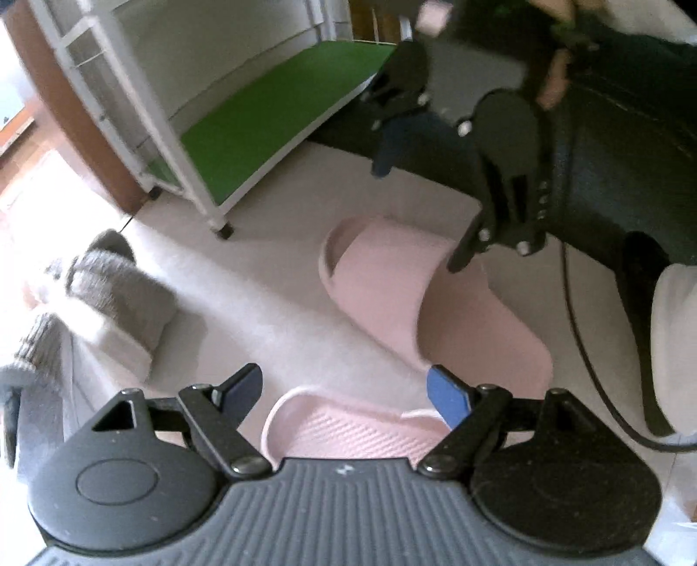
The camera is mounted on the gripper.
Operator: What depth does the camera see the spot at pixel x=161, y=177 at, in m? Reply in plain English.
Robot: From the viewpoint of this photo, the spot at pixel x=161, y=177 is 0.363 m away.
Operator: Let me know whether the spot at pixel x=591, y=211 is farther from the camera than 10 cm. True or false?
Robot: true
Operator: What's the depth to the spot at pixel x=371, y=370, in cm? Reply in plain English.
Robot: The z-distance from the camera to the spot at pixel x=371, y=370 is 27.1 cm.
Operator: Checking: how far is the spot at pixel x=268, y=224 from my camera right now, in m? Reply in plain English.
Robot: The camera sees the spot at pixel x=268, y=224 at a depth of 0.357 m.
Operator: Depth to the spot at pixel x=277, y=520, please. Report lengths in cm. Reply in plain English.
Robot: The range from the camera to the spot at pixel x=277, y=520 is 4.7 cm.
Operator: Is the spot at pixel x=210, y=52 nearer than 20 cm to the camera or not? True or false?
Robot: false
